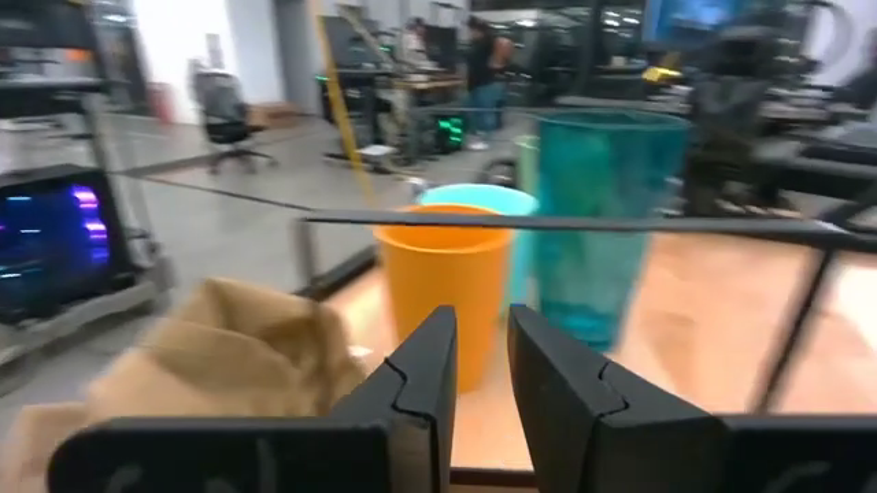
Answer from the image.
The orange cup is located 5 inches from the end effector's fingertips.
